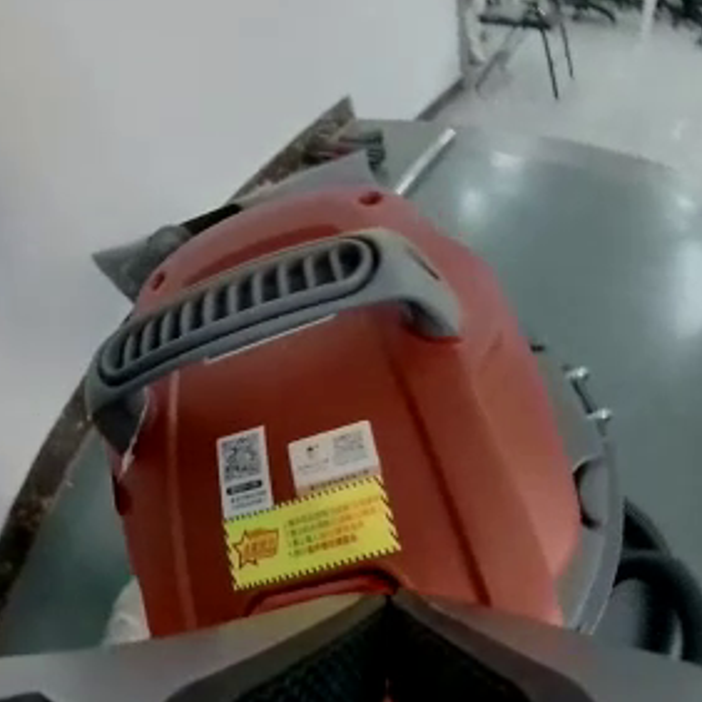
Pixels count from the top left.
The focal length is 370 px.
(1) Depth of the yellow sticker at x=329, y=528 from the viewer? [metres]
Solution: 0.121 metres
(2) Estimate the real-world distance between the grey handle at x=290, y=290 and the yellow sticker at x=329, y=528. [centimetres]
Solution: 7.9 centimetres
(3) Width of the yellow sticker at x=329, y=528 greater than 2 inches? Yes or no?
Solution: No
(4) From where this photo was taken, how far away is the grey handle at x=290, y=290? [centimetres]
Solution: 11.1 centimetres
